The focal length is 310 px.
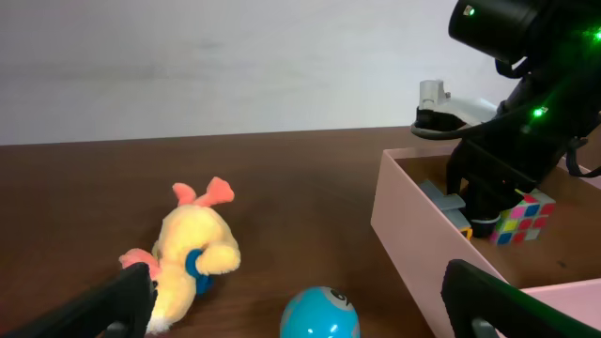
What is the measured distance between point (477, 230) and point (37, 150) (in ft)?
2.325

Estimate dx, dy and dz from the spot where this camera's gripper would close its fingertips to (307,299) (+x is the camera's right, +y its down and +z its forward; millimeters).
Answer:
(5, 61, 129)

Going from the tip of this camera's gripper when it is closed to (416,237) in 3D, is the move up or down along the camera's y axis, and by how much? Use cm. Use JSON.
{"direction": "down", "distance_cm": 2.7}

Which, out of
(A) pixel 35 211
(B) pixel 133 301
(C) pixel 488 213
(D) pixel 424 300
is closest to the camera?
(B) pixel 133 301

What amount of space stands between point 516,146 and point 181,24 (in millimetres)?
515

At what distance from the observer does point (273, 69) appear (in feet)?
1.869

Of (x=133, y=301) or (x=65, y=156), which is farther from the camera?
(x=65, y=156)

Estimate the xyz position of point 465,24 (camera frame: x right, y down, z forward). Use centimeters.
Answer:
(13.4, -11.9, 24.8)

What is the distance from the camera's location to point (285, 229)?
1.221ft

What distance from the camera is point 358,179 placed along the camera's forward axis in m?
0.471

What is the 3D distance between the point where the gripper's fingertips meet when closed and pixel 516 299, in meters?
0.056

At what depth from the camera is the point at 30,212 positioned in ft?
1.288

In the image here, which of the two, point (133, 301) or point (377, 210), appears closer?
point (133, 301)

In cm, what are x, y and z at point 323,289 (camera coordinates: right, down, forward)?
(1.6, 9.2, 23.3)

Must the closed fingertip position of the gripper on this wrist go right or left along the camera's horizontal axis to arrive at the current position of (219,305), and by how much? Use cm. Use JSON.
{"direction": "left", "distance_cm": 7.6}

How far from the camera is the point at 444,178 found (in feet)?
1.137

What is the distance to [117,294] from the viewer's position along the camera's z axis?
77 millimetres

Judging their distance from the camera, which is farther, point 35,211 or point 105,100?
point 105,100

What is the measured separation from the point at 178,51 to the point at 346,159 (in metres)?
0.348

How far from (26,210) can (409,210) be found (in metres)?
0.474

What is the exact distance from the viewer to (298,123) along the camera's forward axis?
0.627 metres

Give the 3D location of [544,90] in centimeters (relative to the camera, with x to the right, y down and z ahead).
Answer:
(18.8, -6.1, 23.4)

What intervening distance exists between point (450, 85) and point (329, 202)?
0.414 meters

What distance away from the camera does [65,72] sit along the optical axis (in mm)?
519

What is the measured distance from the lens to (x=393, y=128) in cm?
65.4

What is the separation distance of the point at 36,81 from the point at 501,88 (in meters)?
0.905

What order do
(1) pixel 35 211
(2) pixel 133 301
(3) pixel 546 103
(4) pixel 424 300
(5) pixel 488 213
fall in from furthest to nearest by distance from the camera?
(1) pixel 35 211, (5) pixel 488 213, (4) pixel 424 300, (3) pixel 546 103, (2) pixel 133 301
